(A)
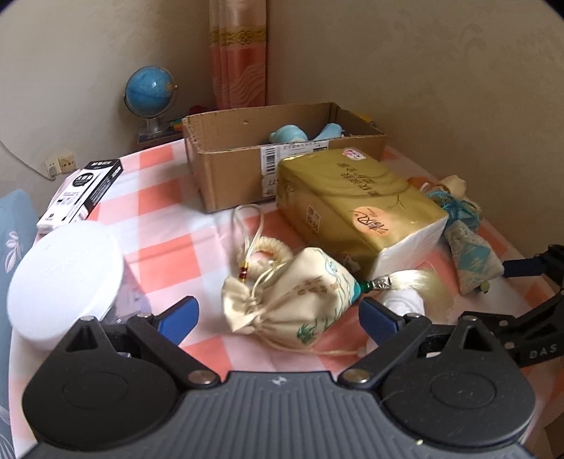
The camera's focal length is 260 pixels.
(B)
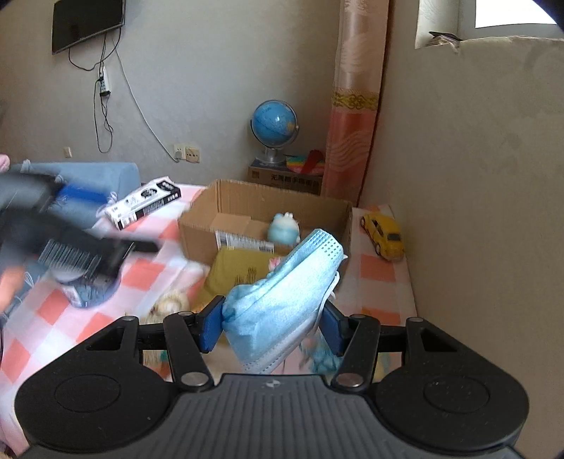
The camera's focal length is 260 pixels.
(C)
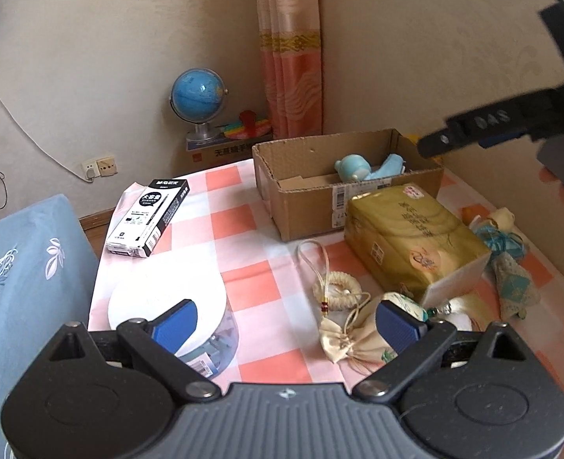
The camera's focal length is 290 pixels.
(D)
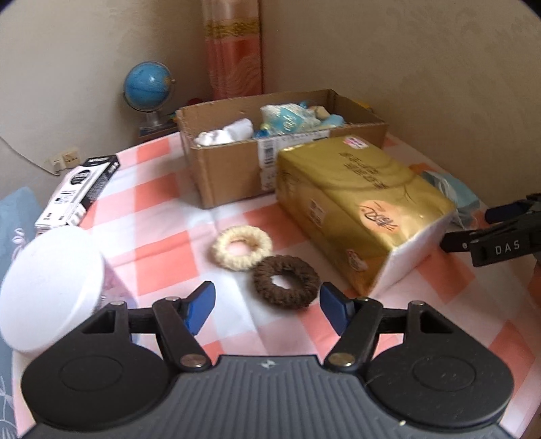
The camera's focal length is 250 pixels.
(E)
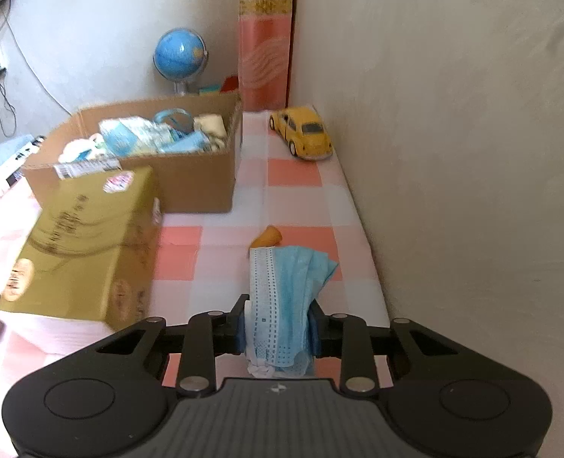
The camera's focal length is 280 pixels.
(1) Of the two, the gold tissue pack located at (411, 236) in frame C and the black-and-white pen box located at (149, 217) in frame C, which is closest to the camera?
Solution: the gold tissue pack
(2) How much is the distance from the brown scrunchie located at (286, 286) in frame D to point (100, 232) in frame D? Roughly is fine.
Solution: 0.21m
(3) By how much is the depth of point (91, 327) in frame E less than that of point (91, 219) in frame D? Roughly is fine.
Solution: 0.14m
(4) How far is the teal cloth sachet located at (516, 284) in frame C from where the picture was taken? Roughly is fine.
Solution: 0.23m
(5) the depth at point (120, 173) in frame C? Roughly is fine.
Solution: 1.18m
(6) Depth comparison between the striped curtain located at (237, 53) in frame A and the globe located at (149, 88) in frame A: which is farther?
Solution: the globe
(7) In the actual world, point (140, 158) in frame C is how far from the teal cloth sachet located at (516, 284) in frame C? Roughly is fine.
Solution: 1.35m
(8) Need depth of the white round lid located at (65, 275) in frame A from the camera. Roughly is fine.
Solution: 0.12m
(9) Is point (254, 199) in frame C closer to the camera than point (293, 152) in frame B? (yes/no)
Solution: yes
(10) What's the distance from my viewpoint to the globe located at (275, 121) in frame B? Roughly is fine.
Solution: 1.00m
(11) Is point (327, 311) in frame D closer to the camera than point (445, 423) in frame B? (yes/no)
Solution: no
